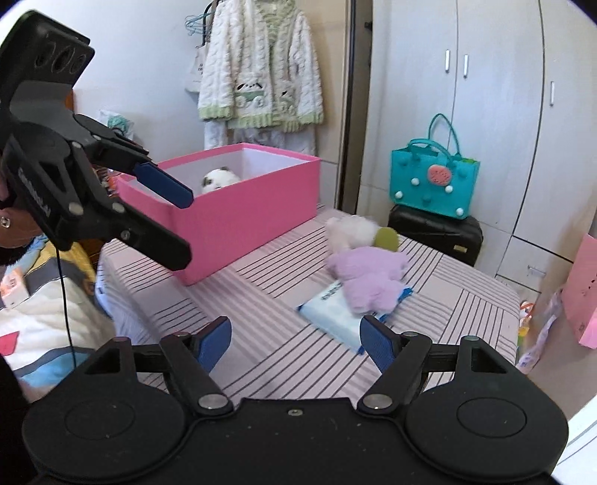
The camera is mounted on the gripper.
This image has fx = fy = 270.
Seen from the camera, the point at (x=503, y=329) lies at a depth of 10.8 inches.
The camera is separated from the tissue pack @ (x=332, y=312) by 11.3 inches.
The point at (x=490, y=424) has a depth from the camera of 1.6 inches.
